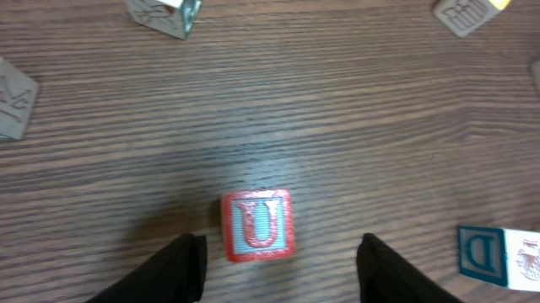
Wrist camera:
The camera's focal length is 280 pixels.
Query: To find the blue-faced cube at pixel (165, 15) in the image after spotting the red-U cube at pixel (256, 209), should I look left or right?
Result: Left.
Query: On a centred gripper, which side is a bumper pad against the blue-faced cube at pixel (165, 15) least needed, right or left?
Result: Right.
